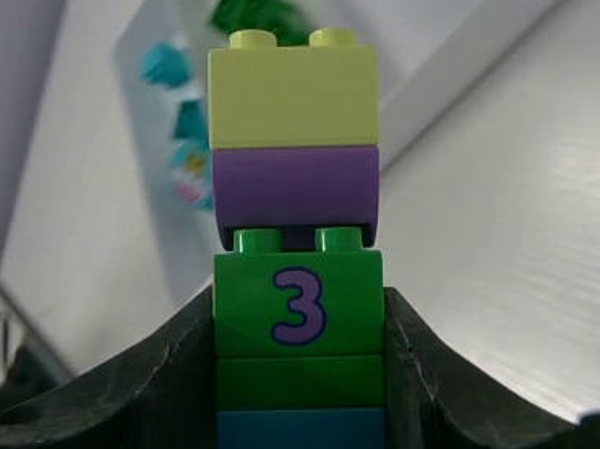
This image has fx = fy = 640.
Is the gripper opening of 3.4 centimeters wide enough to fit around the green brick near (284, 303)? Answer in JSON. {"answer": true}
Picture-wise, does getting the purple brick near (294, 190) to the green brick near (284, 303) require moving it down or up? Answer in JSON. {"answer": "down"}
